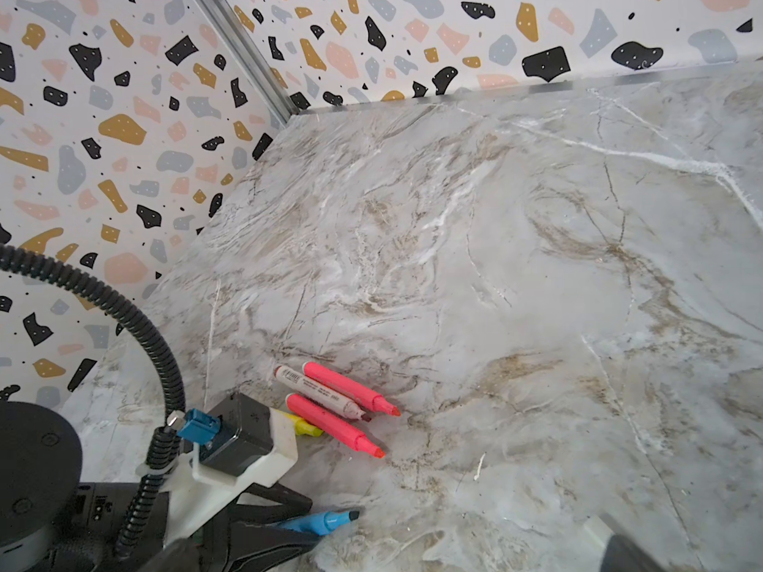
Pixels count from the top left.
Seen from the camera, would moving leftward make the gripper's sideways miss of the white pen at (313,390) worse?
No
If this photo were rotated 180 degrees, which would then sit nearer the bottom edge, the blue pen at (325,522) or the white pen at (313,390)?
The white pen
